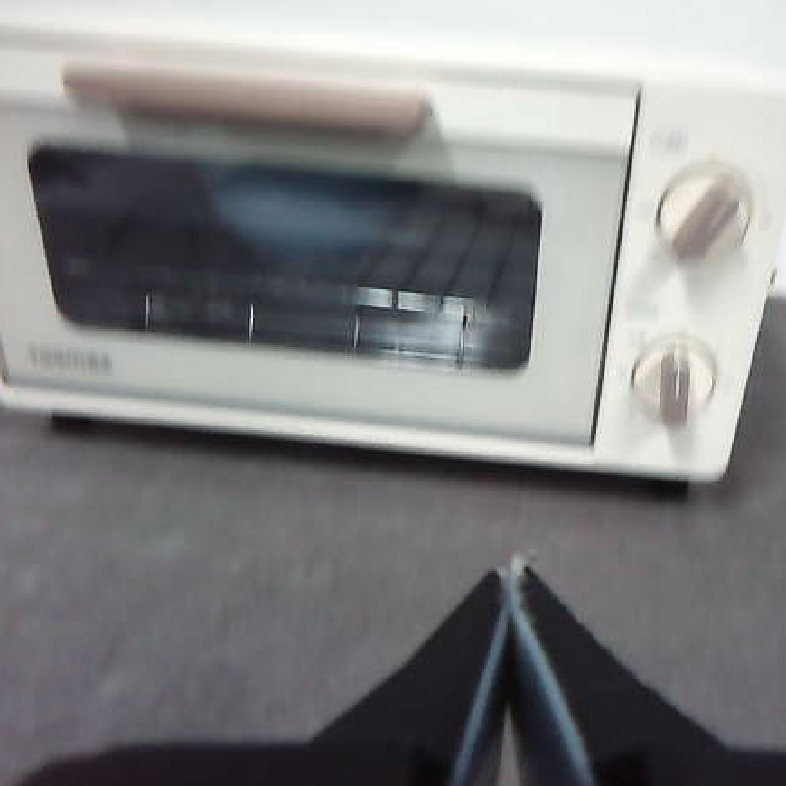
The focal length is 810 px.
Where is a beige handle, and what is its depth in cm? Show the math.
Position in the image: (154, 91)
Edges: (64, 83), (426, 116)
Size in the image = √((426 - 64)² + (116 - 83)²) = 364 px
Physical size ≈ 13.4 cm
Depth = focal length × physical size / size in the image = 810 × 13.4 / 364 = 29.8 cm
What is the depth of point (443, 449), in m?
0.397
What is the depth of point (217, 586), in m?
0.333
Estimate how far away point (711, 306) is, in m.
0.348
